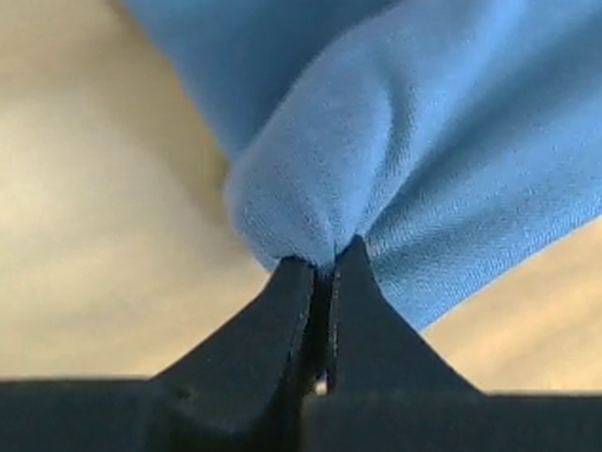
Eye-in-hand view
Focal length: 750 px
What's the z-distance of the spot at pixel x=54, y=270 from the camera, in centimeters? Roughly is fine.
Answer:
25 centimeters
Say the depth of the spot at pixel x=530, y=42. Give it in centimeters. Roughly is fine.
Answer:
15 centimeters
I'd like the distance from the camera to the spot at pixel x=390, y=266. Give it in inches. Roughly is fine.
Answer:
6 inches
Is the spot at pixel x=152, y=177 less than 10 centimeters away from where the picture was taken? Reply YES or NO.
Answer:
NO
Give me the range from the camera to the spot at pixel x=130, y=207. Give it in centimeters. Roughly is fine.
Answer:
25 centimeters
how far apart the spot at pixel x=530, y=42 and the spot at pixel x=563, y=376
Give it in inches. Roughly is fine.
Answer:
11 inches
